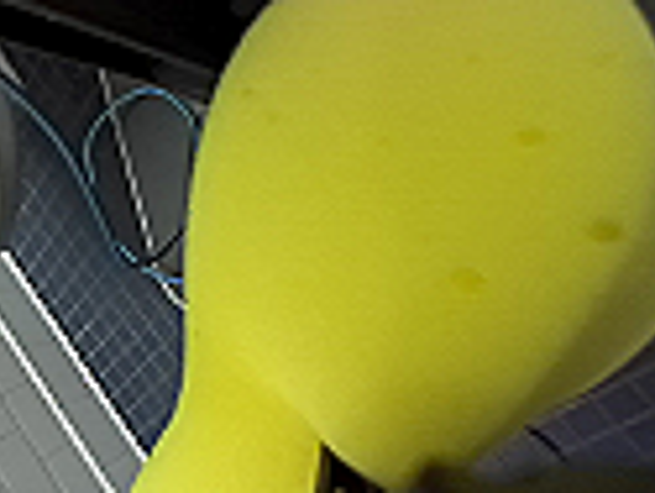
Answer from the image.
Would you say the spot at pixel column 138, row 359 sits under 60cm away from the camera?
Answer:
Nope.
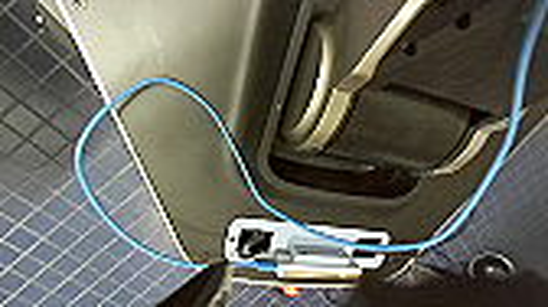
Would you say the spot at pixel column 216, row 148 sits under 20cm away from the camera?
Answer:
Nope.
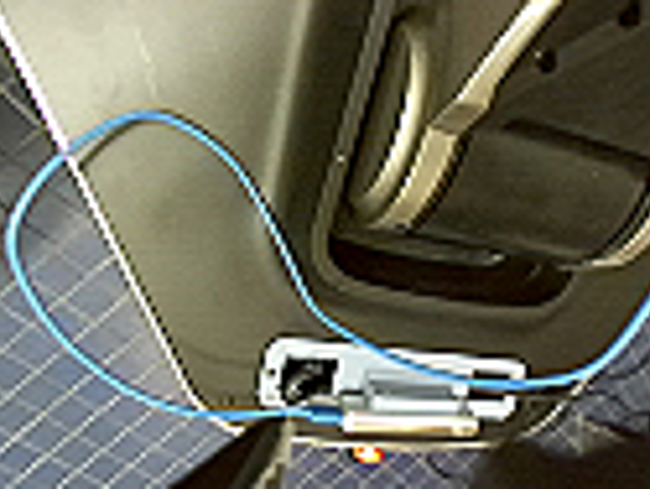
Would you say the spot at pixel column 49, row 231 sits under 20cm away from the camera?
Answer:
Nope.
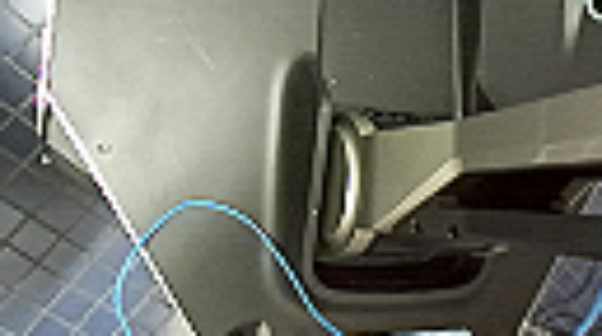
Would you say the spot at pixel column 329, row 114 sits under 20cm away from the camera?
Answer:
Nope.
